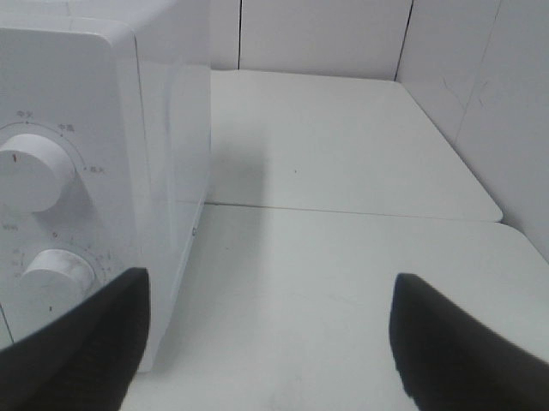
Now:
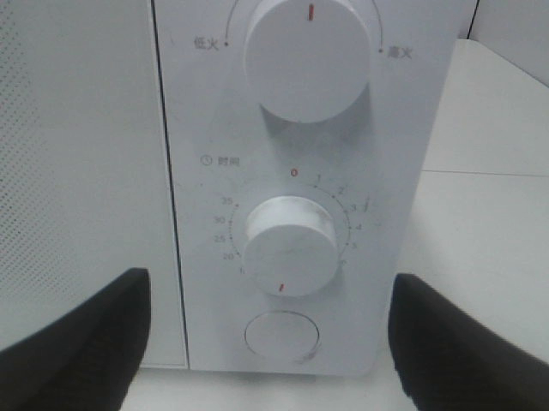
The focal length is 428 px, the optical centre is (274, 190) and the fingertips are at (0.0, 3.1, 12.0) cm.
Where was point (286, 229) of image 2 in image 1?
[40, 272]
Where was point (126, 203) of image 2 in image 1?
out of view
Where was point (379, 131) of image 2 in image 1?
[101, 211]
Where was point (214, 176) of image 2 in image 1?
[4, 236]
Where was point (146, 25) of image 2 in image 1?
out of view
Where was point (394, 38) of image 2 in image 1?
[91, 162]
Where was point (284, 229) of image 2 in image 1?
[39, 272]
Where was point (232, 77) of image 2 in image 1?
out of view
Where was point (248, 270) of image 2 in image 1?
[25, 297]
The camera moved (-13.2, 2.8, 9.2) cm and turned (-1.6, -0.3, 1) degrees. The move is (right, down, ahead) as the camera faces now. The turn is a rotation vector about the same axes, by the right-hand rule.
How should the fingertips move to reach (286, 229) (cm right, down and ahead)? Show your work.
In image 1: (40, 272)
Lens distortion: small
Without the rotation = (40, 272) rotated by (1.6, 0.3, -1) degrees = (45, 263)
Parallax in x = 45 - 286 = -241 px
Pixels from centre = 45 - 274 = -229 px
Depth = (focal length * move right - pixels from centre * move ahead) / parallax = (428 * (-13.2) - (-229) * 9.2) / (-241) = (-5649.6 - (-2106.8)) / (-241) = -3542.8 / (-241) = 14.7 cm
Right of the camera = (x - centre x) * depth / focal length = (286 - 274) * 14.7 / 428 = 0.4 cm
Down from the camera = (y - centre y) * depth / focal length = (229 - 190) * 14.7 / 428 = 1.3 cm
Offset = (right, down, depth) - fingertips = (0.4, 1.3, 14.7) - (0.0, 3.1, 12.0) = (0.4, -1.8, 2.7) cm
If I closed now, would that point be between the fingertips? no
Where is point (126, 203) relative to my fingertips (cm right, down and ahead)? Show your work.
In image 1: out of view, so can't triangulate
Depth by eye: about 16.8 cm
Right of the camera = (x - centre x) * depth / focal length = (126 - 274) * 16.8 / 428 = -5.8 cm
Down from the camera = (y - centre y) * depth / focal length = (203 - 190) * 16.8 / 428 = 0.5 cm
Offset = (right, down, depth) - fingertips = (-5.8, 0.5, 16.8) - (0.0, 3.1, 12.0) = (-5.8, -2.6, 4.8) cm
If I closed now, would that point be between the fingertips? no
